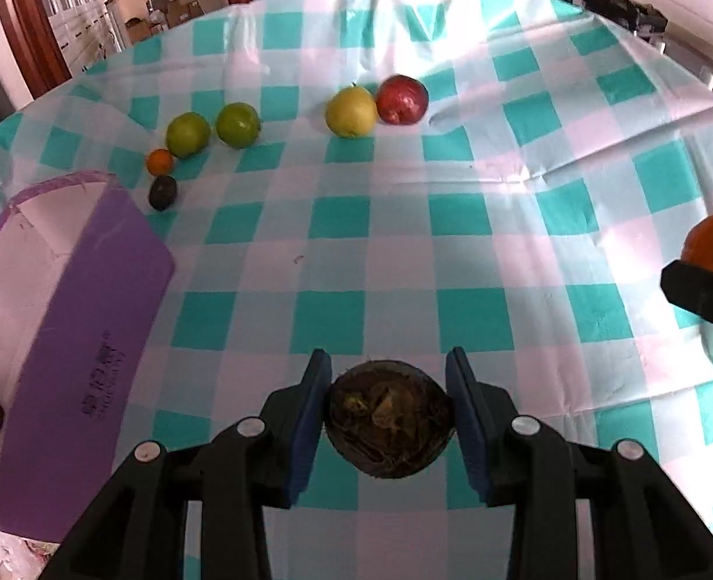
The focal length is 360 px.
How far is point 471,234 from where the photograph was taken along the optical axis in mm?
314

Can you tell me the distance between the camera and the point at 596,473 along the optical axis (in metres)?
0.060

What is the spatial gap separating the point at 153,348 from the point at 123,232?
10.6 centimetres

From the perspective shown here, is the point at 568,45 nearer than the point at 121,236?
No

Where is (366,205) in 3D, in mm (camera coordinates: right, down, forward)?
(10, -83, 348)

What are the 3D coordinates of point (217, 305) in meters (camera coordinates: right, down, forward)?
(-0.125, 0.015, 0.305)

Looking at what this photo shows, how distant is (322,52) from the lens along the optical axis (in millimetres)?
422

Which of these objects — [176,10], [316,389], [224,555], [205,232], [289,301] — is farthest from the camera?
[176,10]

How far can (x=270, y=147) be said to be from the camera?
1.401 ft

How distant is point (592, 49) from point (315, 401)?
46.4 centimetres

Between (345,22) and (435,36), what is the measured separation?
0.127 meters

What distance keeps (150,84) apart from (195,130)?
0.147 meters

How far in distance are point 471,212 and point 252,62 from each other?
37.6 cm

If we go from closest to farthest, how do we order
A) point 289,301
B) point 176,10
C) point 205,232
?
point 289,301 < point 205,232 < point 176,10

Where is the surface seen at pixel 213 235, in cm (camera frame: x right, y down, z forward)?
(-15.0, -5.5, 35.3)

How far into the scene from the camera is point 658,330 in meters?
0.230

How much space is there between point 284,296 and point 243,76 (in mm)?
354

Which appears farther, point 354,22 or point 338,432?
point 354,22

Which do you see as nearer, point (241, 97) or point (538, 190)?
point (538, 190)

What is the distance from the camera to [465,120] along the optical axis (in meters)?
0.384

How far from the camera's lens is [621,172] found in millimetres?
257

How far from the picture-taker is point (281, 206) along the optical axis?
1.188 feet

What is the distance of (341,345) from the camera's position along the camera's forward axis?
0.271 metres
